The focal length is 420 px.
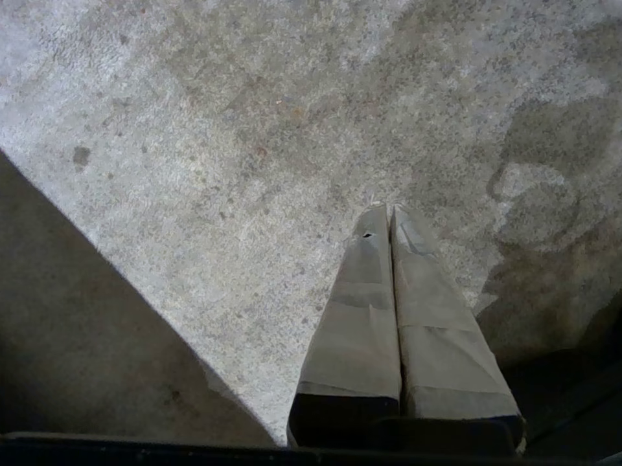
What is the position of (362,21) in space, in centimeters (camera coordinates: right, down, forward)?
(5.2, -21.2, 41.7)

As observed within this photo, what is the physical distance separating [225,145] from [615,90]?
1.356ft

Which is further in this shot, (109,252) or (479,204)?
(109,252)

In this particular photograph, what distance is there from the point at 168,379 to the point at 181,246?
0.192 m

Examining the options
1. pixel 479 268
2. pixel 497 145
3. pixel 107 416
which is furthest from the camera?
pixel 107 416

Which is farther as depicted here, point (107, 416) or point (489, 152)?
point (107, 416)

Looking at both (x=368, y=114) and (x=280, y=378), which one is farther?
(x=280, y=378)

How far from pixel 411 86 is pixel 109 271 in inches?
16.47

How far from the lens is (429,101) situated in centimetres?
42.9

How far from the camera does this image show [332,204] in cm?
47.5

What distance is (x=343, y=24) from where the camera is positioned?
0.420m

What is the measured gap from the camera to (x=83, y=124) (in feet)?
1.597

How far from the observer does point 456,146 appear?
0.438 meters

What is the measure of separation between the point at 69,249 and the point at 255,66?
31.9cm

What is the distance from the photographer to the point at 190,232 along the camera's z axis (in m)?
0.506

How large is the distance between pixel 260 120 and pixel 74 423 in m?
0.504

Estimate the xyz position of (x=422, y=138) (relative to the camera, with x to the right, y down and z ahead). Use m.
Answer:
(0.120, -0.101, 0.441)

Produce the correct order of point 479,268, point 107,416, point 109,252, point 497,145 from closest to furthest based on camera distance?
point 497,145 < point 479,268 < point 109,252 < point 107,416

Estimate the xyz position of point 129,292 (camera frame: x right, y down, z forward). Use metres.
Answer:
(-0.225, 0.074, 0.541)

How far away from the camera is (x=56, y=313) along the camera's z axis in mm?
563

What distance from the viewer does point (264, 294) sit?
51.7 centimetres

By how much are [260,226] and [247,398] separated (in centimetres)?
24.2

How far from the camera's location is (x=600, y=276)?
0.458 m
